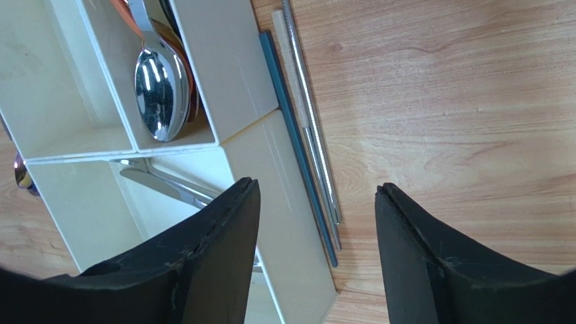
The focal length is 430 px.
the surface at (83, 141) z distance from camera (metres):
0.368
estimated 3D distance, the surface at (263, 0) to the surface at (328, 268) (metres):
0.211
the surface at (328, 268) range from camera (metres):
0.349
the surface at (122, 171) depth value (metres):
0.426
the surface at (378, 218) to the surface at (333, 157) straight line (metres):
0.165
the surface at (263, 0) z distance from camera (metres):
0.278
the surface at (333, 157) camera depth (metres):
0.304
